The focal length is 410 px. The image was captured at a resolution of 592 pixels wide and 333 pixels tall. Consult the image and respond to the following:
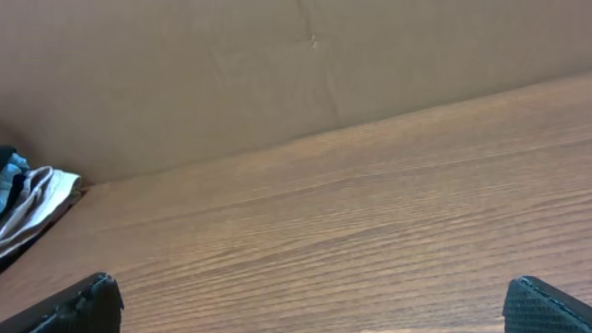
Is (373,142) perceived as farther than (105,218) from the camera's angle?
No

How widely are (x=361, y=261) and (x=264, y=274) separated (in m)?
0.098

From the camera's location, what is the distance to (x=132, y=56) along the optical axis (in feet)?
2.085

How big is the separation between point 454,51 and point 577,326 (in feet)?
1.829

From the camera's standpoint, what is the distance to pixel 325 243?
414mm

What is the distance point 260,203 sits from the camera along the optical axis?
0.529m

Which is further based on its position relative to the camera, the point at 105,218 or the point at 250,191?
the point at 105,218

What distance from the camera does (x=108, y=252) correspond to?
551 millimetres

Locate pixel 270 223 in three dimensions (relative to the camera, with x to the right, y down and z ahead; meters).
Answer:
(-0.029, 0.065, 0.480)

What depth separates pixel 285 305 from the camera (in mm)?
361

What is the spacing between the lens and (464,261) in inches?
13.15

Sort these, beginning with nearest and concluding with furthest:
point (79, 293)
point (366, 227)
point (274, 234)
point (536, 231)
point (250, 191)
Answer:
1. point (79, 293)
2. point (536, 231)
3. point (366, 227)
4. point (274, 234)
5. point (250, 191)

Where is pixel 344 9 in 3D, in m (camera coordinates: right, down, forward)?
(0.067, -0.218, 0.557)

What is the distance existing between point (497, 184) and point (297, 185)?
240 mm

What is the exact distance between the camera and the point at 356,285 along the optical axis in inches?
13.90

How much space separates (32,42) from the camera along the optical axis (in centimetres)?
64.8

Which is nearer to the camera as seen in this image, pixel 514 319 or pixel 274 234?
pixel 514 319

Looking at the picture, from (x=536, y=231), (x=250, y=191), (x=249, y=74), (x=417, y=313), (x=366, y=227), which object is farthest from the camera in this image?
(x=249, y=74)

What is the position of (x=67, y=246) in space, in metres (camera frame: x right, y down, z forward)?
(-0.328, 0.114, 0.608)

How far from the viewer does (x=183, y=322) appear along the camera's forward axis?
15.20 inches

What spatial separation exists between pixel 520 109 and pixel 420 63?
0.148m

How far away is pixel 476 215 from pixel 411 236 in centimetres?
6.2

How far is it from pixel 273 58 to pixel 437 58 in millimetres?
239
